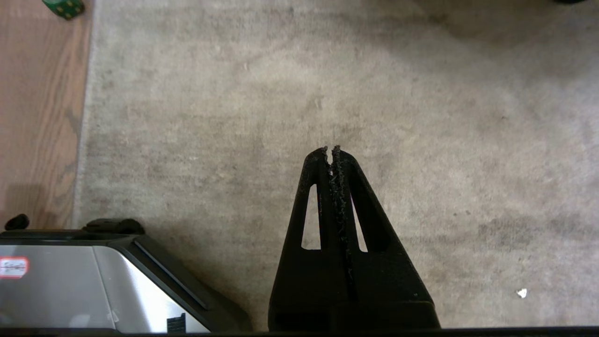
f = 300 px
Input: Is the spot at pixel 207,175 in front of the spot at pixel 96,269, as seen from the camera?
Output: No.
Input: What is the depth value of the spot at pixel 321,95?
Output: 60.4 centimetres.
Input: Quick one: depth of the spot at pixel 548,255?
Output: 58.1 centimetres.
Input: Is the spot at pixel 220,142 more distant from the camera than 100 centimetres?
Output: No.
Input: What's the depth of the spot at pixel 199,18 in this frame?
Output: 61.1 centimetres.
